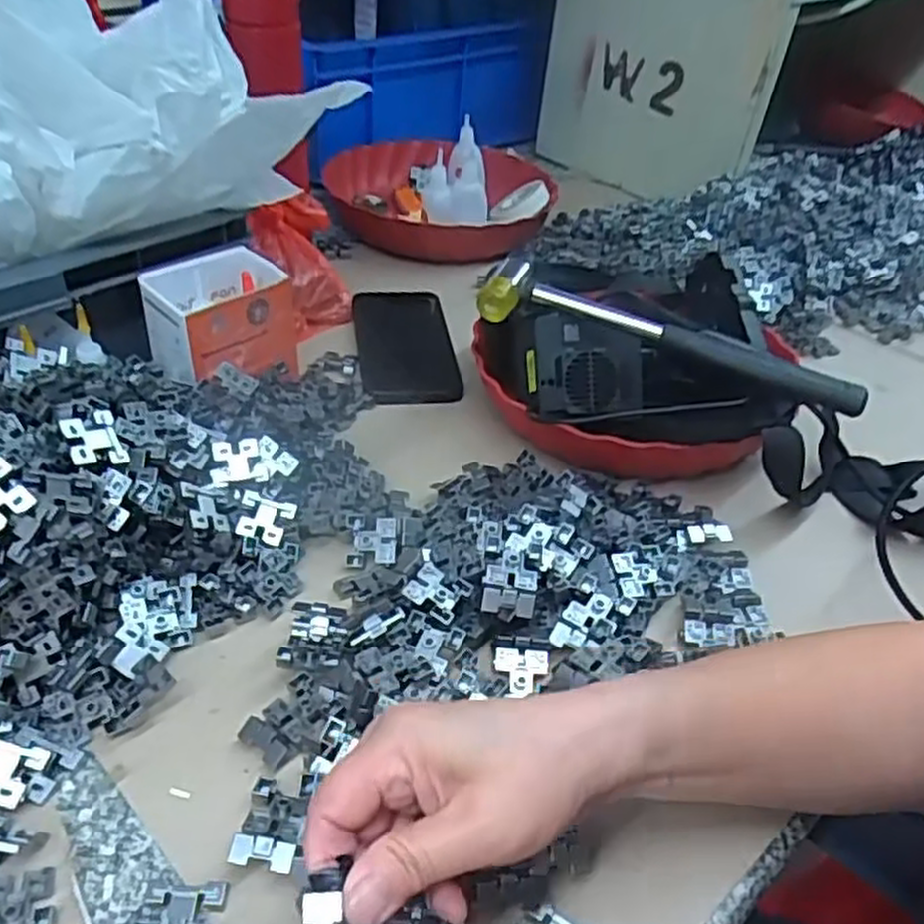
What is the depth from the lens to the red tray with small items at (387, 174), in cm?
80.5
